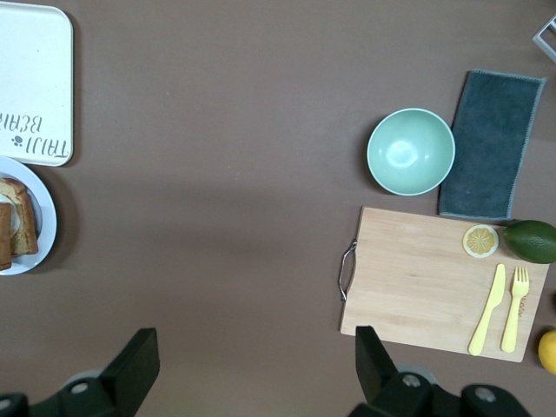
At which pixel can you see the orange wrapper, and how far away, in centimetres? I don't see any orange wrapper in this image.
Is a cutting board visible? Yes.
